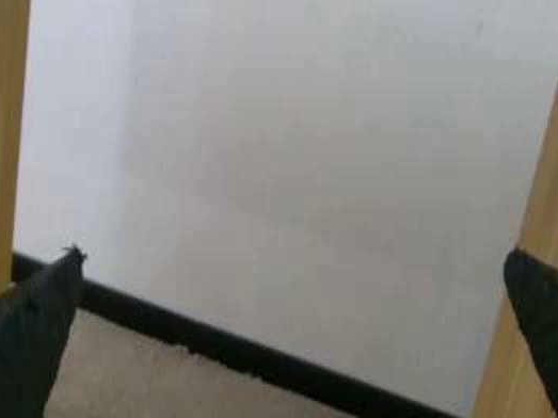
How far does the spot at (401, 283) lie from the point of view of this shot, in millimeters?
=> 937 mm
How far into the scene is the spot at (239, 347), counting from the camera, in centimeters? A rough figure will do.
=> 100 cm
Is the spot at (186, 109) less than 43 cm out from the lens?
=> no
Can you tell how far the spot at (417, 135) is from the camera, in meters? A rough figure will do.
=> 0.90 m
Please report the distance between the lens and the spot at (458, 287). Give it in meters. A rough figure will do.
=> 0.92 m
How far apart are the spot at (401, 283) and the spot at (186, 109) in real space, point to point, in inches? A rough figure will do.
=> 18 in
